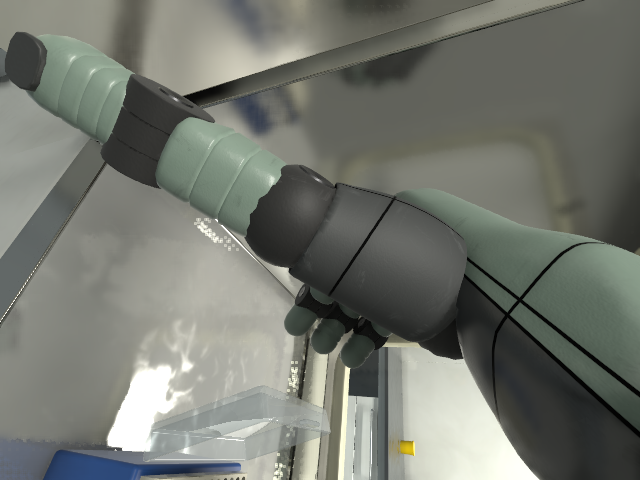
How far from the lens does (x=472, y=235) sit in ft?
0.292

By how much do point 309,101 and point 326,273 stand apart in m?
0.202

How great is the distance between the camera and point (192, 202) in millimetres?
80

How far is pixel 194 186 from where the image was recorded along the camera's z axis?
78 mm

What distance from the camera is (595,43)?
19.2 cm

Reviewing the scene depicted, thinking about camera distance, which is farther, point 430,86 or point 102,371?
point 102,371

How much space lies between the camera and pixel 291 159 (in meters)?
0.299

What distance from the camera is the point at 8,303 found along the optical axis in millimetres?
201

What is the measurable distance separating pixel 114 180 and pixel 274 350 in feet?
1.110

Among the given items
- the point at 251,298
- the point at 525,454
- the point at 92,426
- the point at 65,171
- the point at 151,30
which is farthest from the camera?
the point at 251,298

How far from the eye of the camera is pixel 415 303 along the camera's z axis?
80 millimetres

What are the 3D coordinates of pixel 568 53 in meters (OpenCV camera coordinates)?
(0.155, -0.116, 0.198)

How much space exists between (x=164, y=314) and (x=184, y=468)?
135mm

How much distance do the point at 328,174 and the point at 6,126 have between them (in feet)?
1.729

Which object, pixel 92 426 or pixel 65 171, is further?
pixel 65 171

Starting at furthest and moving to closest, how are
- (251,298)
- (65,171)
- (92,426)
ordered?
(251,298) → (65,171) → (92,426)

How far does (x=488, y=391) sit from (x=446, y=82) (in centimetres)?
21.4

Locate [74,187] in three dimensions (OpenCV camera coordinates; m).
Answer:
(-0.201, -0.043, 0.260)

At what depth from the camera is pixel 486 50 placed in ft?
0.661

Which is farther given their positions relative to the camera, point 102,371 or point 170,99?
point 102,371

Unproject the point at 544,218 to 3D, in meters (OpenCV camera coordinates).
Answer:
(0.233, -0.022, 0.329)

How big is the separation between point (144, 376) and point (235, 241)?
0.195m

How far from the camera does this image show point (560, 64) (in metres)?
0.204
